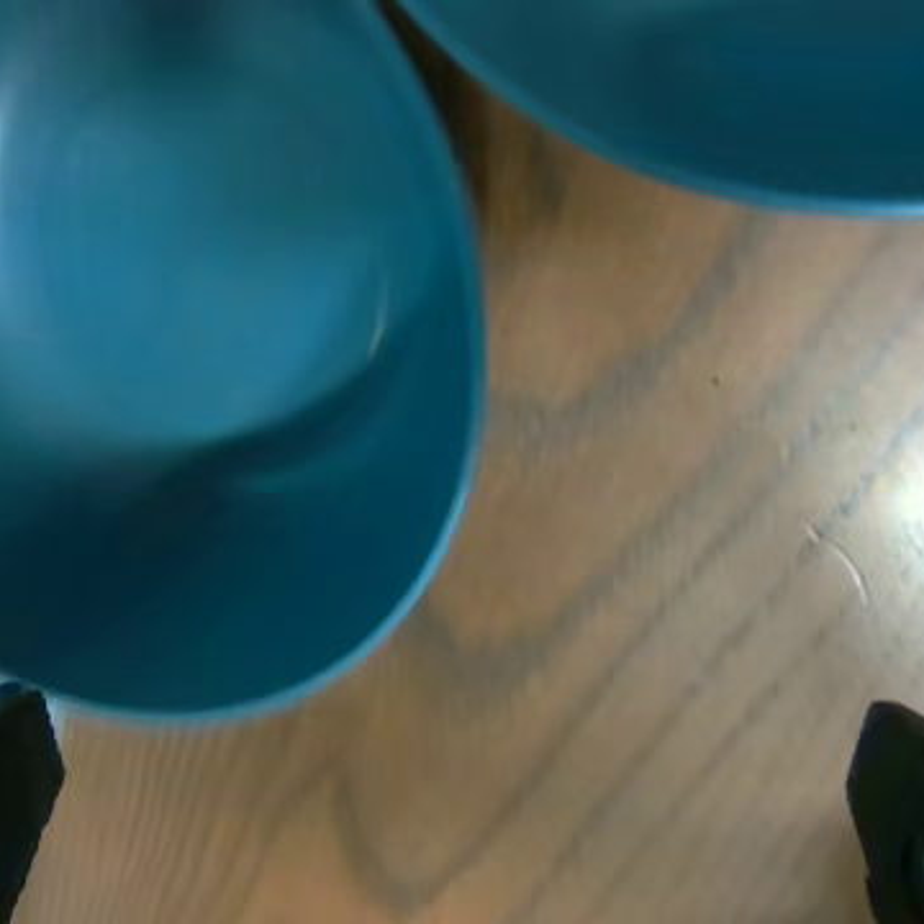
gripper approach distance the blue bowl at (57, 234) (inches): 5.4
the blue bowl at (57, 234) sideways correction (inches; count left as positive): +3.8
